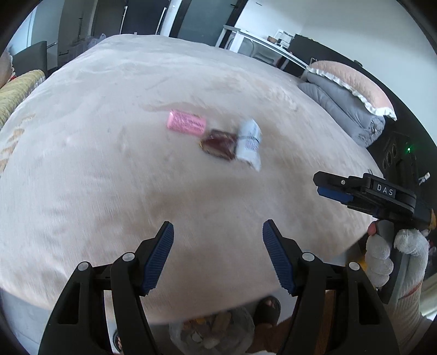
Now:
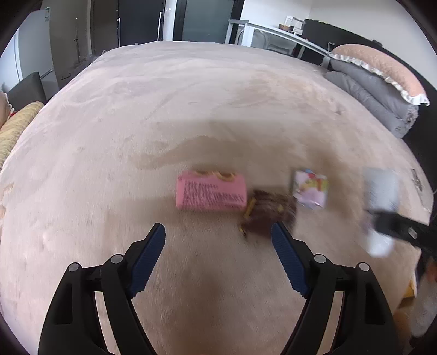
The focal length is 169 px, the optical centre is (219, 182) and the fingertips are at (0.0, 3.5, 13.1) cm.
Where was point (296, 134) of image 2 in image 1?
[248, 113]
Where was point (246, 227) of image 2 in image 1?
[204, 142]
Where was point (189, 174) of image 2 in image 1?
[176, 110]
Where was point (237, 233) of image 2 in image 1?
[198, 145]
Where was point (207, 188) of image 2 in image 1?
[185, 117]
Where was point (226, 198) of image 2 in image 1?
[194, 124]
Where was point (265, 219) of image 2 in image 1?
[215, 140]
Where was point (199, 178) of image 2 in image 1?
[182, 112]
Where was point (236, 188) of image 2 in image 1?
[200, 121]
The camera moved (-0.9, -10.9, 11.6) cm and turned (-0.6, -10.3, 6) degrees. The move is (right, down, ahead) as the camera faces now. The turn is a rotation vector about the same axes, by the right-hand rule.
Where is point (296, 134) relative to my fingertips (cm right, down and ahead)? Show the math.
In image 1: (248, 113)
Lens distortion: too large to triangulate
Estimated depth: about 27.0 cm
Right of the camera: about 13.6 cm
Down from the camera: about -8.5 cm
From the fingertips = (right, down, depth) - fingertips = (13.6, -8.5, 27.0) - (0.0, 3.5, 13.1) = (13.6, -12.0, 13.9) cm
Between the fingers? no
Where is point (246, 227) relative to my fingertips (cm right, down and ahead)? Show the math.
In image 1: (204, 142)
Lens distortion: small
Without the rotation = (204, 142) rotated by (0.6, 10.3, -6) degrees = (230, 140)
Disparity in y = 140 - 227 = -87 px
Pixels from centre = 140 - 182 = -42 px
Depth = (focal length * move down - pixels from centre * move ahead) / disparity = (169 * (-10.9) - (-42) * 11.6) / (-87) = (-1842.1 - (-487.2)) / (-87) = -1354.9 / (-87) = 15.6 cm
Right of the camera: about 2.6 cm
Down from the camera: about 4.3 cm
From the fingertips = (right, down, depth) - fingertips = (2.6, 4.3, 15.6) - (0.0, 3.5, 13.1) = (2.6, 0.8, 2.5) cm
Between the fingers? no
